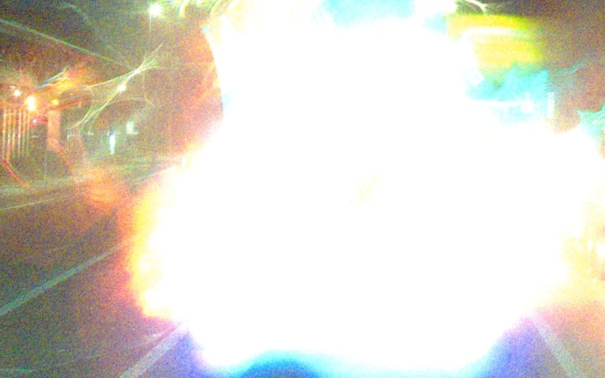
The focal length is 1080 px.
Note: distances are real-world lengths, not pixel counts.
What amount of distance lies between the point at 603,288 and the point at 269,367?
19.6 ft

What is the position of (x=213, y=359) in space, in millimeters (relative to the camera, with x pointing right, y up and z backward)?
(-441, -814, -5536)

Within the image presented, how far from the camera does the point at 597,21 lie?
44111 millimetres

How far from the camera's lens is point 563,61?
4828 cm

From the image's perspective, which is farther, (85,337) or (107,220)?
(107,220)

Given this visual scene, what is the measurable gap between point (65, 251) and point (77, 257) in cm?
91

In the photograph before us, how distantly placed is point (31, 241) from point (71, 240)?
1.72ft

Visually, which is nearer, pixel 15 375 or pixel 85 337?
pixel 15 375

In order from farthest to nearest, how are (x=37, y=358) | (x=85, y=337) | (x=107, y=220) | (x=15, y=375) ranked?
(x=107, y=220), (x=85, y=337), (x=37, y=358), (x=15, y=375)

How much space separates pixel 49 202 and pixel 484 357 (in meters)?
19.8

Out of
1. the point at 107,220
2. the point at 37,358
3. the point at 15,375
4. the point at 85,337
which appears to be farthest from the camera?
the point at 107,220

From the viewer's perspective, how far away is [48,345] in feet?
25.9

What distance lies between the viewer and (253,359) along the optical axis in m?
5.55

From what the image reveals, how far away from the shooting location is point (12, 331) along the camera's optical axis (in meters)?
8.51

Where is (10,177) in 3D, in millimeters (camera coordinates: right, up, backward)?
(-7812, 323, -30074)

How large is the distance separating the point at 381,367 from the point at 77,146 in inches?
1553

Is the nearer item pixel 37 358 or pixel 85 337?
pixel 37 358

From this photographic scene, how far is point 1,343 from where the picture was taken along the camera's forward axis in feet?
26.2

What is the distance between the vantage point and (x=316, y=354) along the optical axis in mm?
5436

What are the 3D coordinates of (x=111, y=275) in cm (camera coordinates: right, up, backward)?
(-197, -84, -1150)

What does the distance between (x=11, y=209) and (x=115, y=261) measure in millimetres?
9483

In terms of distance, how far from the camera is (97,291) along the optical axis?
34.7 ft

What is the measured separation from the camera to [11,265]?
12.9 m
